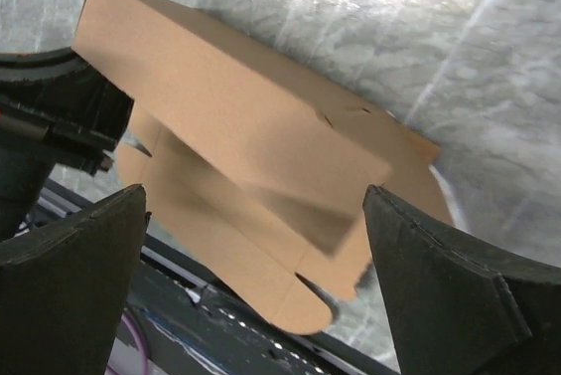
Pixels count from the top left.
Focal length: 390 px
Along the tool axis, the plain brown cardboard paper box seen at (271, 171) sits beyond the tool tip by two centimetres.
